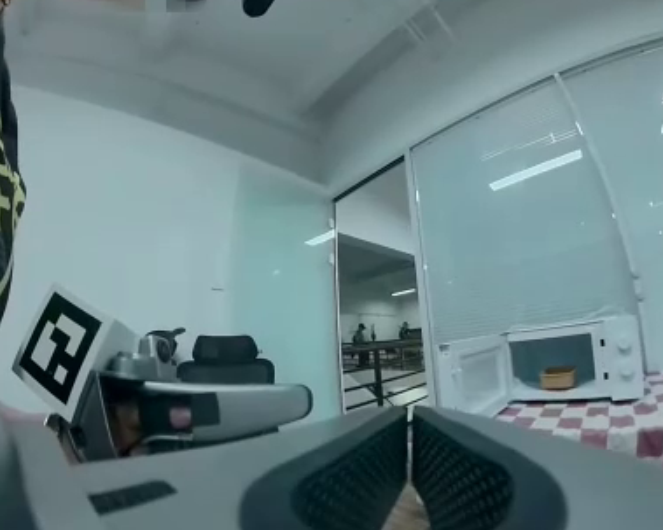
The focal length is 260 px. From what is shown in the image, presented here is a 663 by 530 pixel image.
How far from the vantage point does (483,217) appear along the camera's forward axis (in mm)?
1237

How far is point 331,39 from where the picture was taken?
1.95 meters

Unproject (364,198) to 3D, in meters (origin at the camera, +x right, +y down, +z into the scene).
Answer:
(0.265, -0.562, 2.202)

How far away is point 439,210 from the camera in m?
1.48

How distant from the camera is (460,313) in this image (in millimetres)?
1265

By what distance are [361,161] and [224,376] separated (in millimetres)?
1857

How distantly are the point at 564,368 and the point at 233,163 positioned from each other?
2396mm

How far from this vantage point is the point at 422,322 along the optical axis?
1.43m

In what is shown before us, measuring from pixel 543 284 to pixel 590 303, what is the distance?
0.758 ft

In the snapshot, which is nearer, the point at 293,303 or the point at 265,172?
the point at 293,303

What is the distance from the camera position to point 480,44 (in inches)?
54.56

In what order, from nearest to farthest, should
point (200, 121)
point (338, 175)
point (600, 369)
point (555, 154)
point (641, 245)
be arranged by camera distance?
point (600, 369) → point (641, 245) → point (555, 154) → point (200, 121) → point (338, 175)

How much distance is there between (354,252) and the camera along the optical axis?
2274 mm

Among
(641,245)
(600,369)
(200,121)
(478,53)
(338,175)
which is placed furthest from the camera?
(338,175)

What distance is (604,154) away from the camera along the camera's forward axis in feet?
2.46

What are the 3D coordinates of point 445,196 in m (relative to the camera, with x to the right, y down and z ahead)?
(0.666, -0.424, 1.466)

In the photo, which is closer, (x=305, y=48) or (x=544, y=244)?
(x=544, y=244)

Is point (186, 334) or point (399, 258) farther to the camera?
point (399, 258)

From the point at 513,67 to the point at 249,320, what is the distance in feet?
7.72

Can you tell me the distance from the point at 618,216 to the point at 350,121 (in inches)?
92.38

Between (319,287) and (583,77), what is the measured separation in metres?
2.25

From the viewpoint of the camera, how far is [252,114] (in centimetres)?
232.0

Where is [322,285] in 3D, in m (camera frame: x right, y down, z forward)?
(-0.073, 0.168, 2.158)
